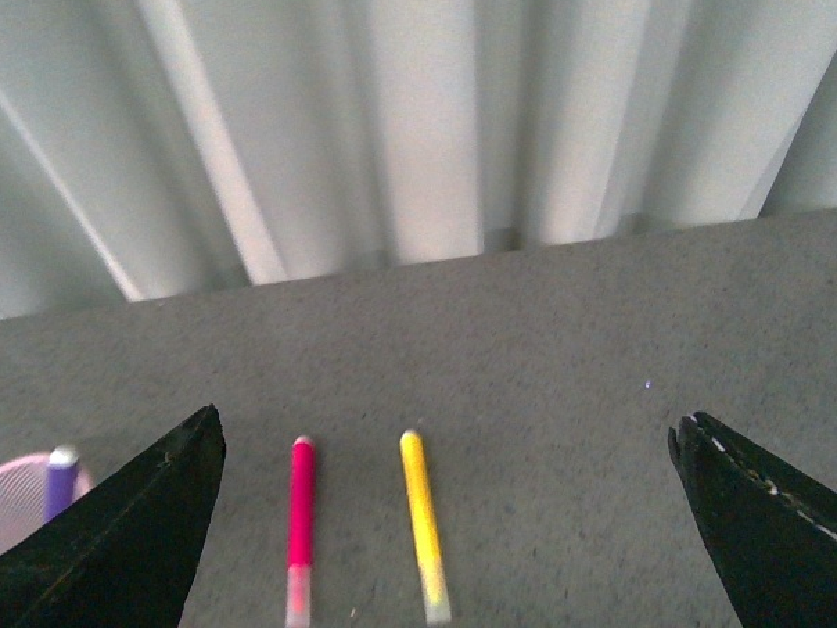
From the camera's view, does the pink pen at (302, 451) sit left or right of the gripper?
left
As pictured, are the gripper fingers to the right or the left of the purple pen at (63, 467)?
right
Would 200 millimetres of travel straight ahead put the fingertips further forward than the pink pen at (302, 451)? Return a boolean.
False
